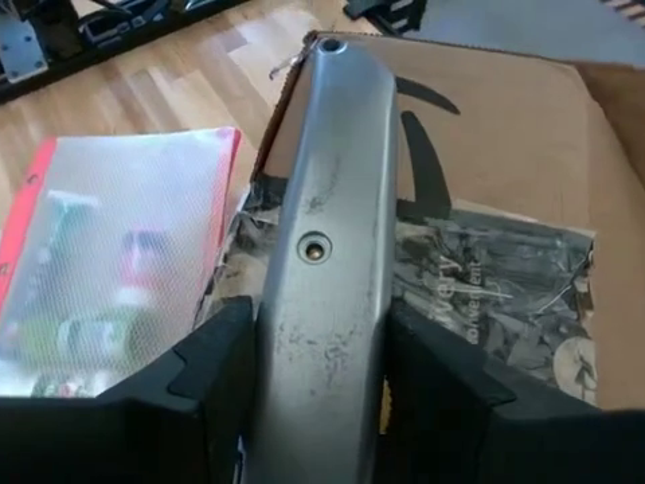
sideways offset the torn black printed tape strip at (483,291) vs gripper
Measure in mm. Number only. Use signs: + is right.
51
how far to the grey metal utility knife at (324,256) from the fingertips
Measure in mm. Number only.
19
